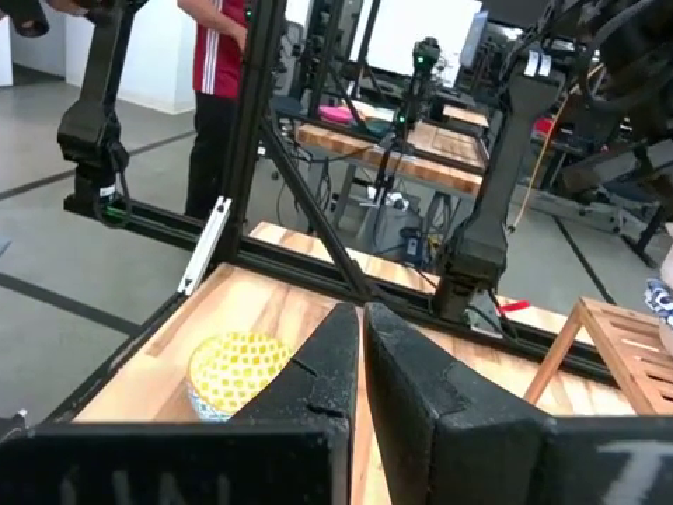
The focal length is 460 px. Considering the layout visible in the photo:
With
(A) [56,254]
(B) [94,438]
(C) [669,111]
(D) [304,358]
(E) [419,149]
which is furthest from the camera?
(A) [56,254]

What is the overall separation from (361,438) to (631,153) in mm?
362

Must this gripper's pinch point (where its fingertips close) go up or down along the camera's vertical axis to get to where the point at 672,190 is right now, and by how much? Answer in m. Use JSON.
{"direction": "up", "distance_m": 0.069}

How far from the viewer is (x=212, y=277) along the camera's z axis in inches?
26.56

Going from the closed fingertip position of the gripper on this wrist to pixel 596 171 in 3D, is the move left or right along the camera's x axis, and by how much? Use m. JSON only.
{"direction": "right", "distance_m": 0.200}

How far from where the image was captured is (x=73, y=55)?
4.253 metres

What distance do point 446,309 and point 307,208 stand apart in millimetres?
257

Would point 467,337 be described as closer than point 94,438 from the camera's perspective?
No

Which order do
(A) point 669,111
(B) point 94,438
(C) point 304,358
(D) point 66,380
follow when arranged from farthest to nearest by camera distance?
(D) point 66,380, (A) point 669,111, (C) point 304,358, (B) point 94,438

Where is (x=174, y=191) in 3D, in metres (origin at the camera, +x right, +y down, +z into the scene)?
(-1.049, -0.395, 2.933)

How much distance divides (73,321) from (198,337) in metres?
1.423

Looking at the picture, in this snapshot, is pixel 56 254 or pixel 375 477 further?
pixel 56 254

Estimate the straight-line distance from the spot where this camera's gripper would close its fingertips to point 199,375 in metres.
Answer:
0.364

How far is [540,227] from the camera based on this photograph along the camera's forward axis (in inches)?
168.54

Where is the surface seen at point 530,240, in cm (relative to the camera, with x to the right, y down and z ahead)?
(163.4, -10.1, 389.4)

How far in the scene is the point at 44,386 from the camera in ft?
4.644

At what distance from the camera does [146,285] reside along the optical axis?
6.534 ft

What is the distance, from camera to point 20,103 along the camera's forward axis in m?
3.707

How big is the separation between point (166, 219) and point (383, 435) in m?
0.738

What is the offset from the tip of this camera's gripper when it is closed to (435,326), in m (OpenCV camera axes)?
(0.142, 0.093, 0.590)

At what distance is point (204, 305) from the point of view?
611 millimetres

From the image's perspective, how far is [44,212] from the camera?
2.297 metres

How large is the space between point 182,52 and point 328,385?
4602mm

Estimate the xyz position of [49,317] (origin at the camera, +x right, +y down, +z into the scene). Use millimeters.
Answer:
(-1076, 245, 1679)

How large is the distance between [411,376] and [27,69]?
5976 millimetres

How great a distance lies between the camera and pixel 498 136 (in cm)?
63.7

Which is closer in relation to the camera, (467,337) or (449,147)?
(467,337)
